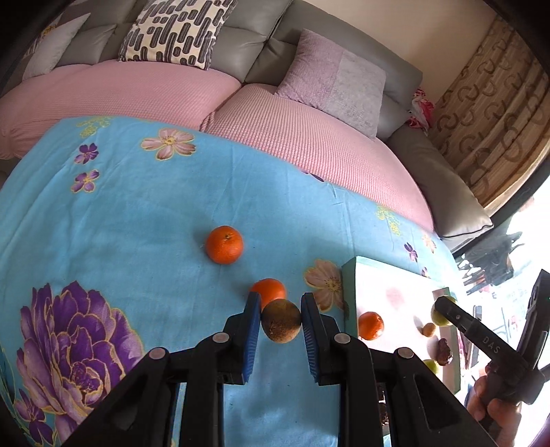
range to the small tan round fruit @ (281, 317) ... 10.8 centimeters.
breadth of the orange @ (224, 246) ... 3.7 centimeters.
